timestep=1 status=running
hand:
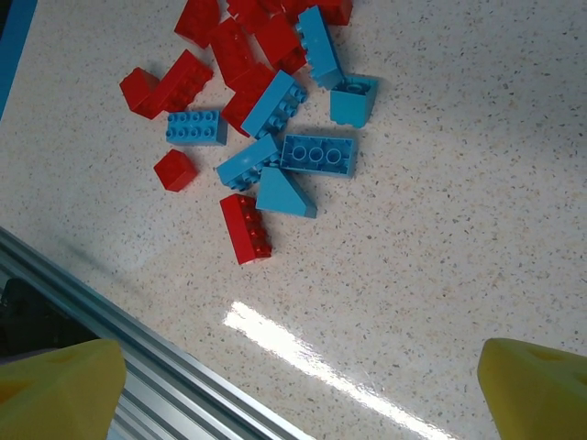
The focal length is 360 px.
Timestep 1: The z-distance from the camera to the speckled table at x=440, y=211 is 29.5 cm.
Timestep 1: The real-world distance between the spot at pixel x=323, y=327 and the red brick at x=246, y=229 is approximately 11.3 cm.
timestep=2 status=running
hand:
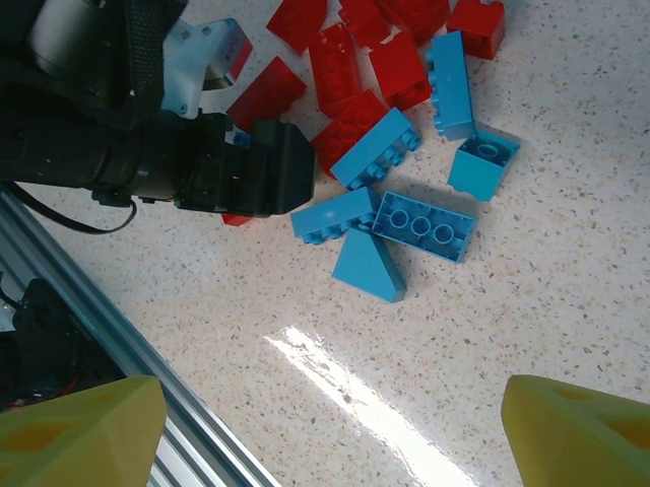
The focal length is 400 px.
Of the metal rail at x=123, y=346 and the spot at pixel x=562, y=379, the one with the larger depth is the metal rail at x=123, y=346.
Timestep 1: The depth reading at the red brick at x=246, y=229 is 32.5 cm.
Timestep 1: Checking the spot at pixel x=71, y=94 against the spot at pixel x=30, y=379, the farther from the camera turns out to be the spot at pixel x=71, y=94.
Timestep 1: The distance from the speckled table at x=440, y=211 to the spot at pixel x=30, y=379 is 28.6 cm.
